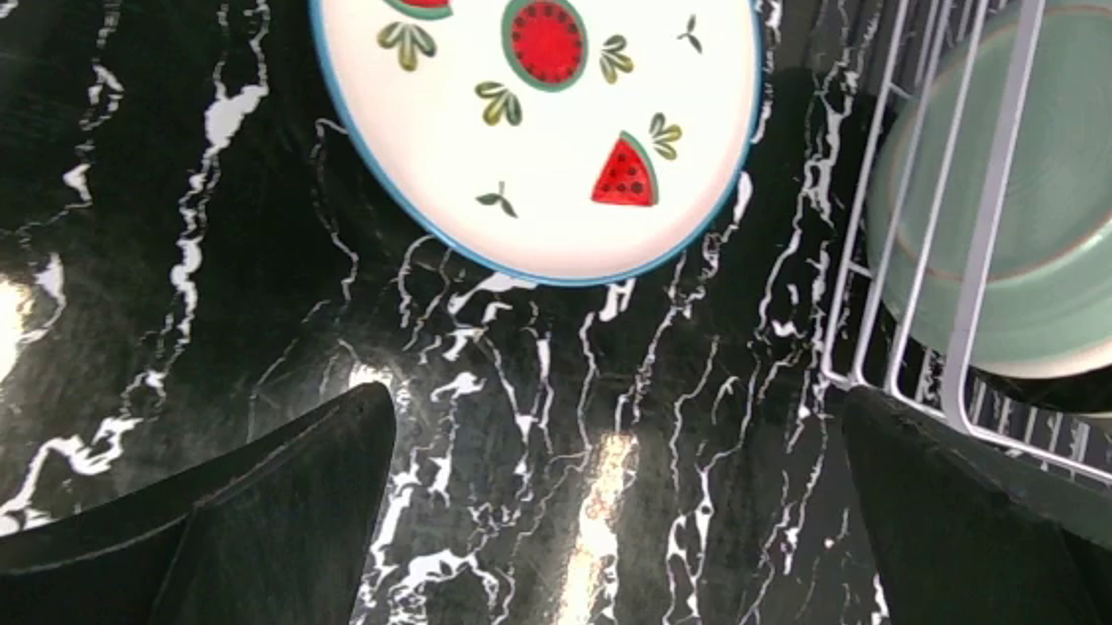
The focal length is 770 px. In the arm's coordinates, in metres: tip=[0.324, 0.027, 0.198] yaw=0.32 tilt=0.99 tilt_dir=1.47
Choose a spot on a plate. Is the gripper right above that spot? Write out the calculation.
Plate: at (537, 22)
Spot straight below the gripper: (377, 354)
Error right in the image ≈ 0.055 m
Error up in the image ≈ 0.137 m
Image right, in the arm's axes = (cos(yaw), sin(yaw)) = (cos(0.32), sin(0.32)) = (0.949, 0.315)
Image up, in the arm's axes = (-sin(yaw), cos(yaw)) = (-0.315, 0.949)
Move = error right × image right + error up × image up = 0.055 × (0.949, 0.315) + 0.137 × (-0.315, 0.949) = (0.009, 0.147) m
New position = tip + move = (0.324, 0.027) + (0.009, 0.147) = (0.333, 0.174) m
Distance to move = √(0.009² + 0.147²) = 0.147 m
Lined up (within 0.02 m)? 0.147 ≥ 0.02, so no
